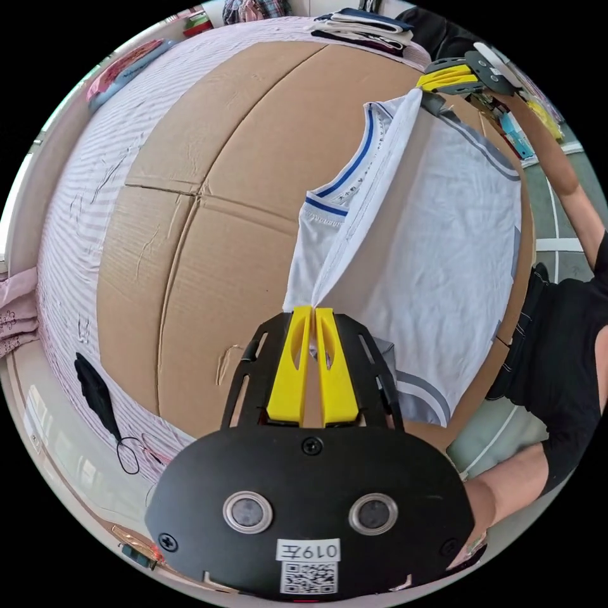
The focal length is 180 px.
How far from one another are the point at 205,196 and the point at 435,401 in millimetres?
659

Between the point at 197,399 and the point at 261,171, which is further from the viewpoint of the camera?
the point at 197,399

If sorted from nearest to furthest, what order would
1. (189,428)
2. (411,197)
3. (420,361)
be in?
1. (411,197)
2. (420,361)
3. (189,428)

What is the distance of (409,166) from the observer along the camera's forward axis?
241mm

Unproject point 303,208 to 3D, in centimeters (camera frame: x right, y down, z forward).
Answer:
(-0.7, -15.5, 25.1)

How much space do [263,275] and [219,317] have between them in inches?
4.51

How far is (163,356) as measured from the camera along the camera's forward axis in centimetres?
32.0

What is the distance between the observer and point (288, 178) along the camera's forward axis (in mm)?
259

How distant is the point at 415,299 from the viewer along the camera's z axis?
11.20 inches

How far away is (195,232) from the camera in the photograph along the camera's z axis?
0.28 meters

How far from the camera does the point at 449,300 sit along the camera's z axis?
28.2 cm

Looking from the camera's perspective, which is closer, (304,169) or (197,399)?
(304,169)

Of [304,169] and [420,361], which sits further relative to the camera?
[420,361]

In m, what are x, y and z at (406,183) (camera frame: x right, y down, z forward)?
(0.183, -0.227, 0.249)

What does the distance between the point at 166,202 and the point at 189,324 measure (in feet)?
0.86

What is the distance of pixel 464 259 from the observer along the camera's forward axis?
26.7cm

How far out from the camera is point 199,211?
26.9 centimetres

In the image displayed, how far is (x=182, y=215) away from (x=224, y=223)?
0.10 metres

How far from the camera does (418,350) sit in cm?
30.1

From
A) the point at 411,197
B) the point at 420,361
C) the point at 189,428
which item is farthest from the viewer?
the point at 189,428

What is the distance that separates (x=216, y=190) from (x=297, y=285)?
237 millimetres

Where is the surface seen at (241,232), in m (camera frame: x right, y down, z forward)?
(-0.112, -0.130, 0.277)

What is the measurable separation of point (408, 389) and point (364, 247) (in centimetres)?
29.6
